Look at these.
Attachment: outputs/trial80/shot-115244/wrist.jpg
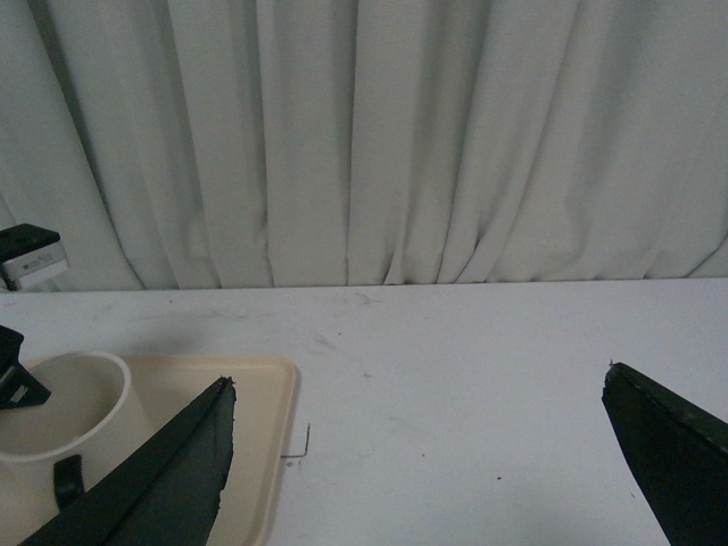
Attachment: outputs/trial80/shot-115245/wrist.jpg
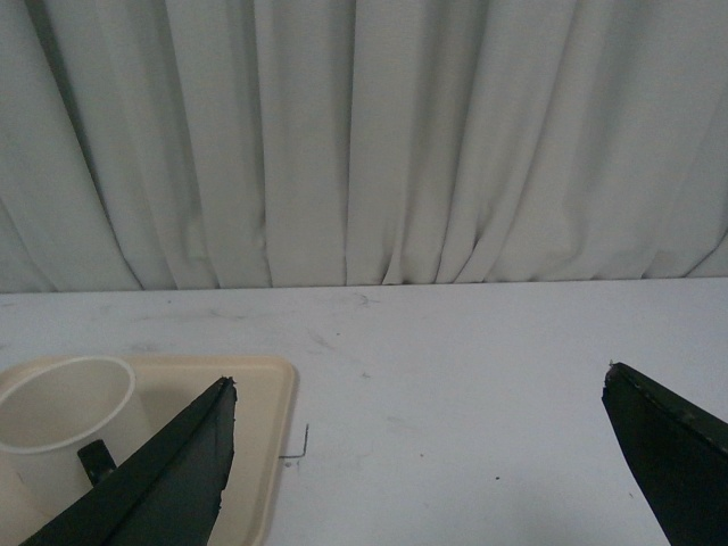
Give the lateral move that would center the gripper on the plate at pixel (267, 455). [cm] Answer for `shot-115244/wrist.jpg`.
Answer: It comes to 9.3 centimeters to the left.
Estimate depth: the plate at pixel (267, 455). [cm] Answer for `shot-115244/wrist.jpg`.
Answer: Its depth is about 39.1 centimeters.
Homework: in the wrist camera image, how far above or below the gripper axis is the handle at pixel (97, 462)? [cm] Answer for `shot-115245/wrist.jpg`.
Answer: 18.6 centimeters down in the tool frame.
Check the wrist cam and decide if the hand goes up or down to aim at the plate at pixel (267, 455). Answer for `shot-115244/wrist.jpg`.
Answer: The answer is down.
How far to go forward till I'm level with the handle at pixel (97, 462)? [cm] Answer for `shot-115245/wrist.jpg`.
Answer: It's 12.1 centimeters.
